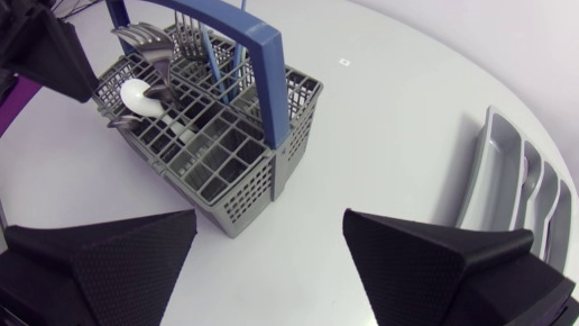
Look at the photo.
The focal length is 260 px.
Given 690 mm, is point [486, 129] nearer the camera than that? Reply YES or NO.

YES.

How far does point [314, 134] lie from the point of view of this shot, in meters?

The z-distance from the camera to point [314, 134] is 0.341 m.

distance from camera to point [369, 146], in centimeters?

The estimated depth of point [369, 146] from the camera is 33.8 cm.

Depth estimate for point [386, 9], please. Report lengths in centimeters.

The distance between the lens and point [386, 9] is 53.6 cm.

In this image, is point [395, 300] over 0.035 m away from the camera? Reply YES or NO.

YES.

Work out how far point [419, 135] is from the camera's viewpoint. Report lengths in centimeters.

The range from the camera to point [419, 135] is 35.3 cm.

